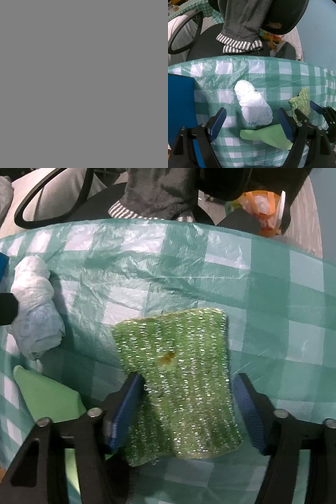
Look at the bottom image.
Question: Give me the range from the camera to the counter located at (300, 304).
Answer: 11.4 cm

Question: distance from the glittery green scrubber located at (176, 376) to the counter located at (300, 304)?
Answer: 10.8 cm

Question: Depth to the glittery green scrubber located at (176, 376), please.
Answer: 12.1 cm

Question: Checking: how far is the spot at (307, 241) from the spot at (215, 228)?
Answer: 61.1 cm

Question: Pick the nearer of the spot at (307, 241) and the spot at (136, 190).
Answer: The spot at (136, 190)

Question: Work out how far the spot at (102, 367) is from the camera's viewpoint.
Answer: 13.6 cm

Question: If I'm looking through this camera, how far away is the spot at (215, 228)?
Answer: 13.0 cm

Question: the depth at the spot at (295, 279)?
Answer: 11.6 cm

